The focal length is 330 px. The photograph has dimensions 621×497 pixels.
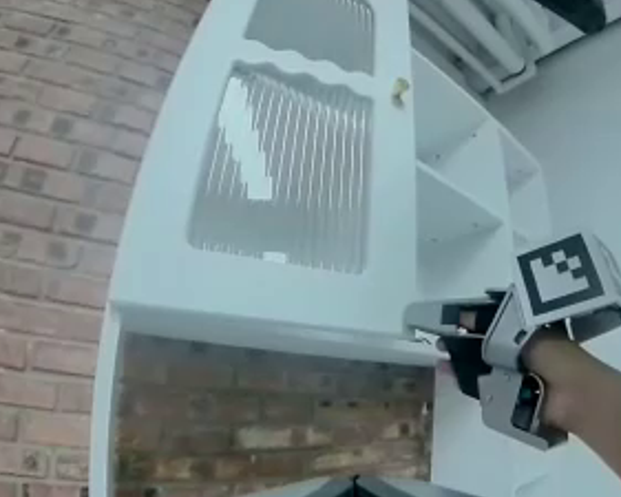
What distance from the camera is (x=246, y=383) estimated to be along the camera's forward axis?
2.034 ft

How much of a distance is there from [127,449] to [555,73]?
6.875 ft

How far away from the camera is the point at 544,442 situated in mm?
177

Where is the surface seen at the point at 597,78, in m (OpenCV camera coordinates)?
(1.214, -0.824, 1.131)

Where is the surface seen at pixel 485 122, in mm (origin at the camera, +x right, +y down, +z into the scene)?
(460, -360, 835)

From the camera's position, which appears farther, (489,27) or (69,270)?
(489,27)

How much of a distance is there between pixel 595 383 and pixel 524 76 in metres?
1.635

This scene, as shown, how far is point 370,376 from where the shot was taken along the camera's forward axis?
0.778 meters

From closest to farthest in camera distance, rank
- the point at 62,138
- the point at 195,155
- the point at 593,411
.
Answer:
the point at 593,411 → the point at 195,155 → the point at 62,138

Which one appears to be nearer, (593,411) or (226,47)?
(593,411)

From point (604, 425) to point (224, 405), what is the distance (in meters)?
0.595

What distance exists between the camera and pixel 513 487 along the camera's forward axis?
489 mm

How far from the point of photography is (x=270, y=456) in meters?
0.592

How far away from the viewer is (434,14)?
48.03 inches

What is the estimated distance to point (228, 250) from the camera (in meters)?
0.331

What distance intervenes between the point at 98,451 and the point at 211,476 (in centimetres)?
37.9

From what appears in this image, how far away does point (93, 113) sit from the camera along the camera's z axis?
24.52 inches
